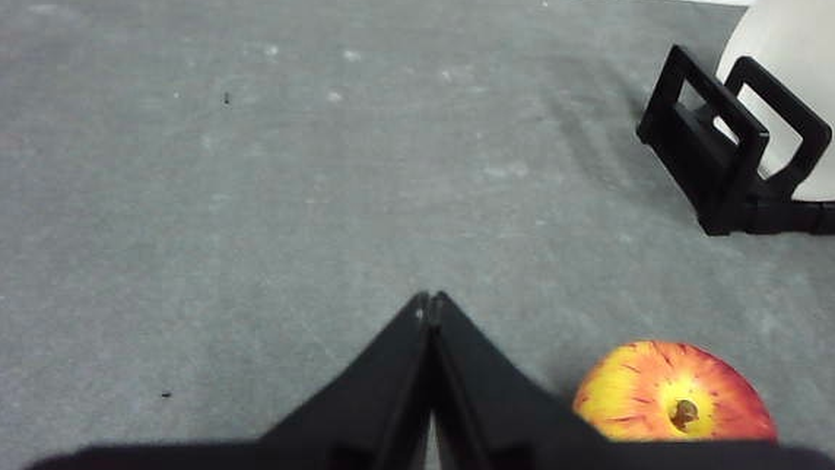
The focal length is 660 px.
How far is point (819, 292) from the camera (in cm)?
40.1
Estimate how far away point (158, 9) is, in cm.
57.3
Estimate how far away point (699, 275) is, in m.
0.399
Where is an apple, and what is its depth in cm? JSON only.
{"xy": [672, 393], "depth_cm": 24.6}
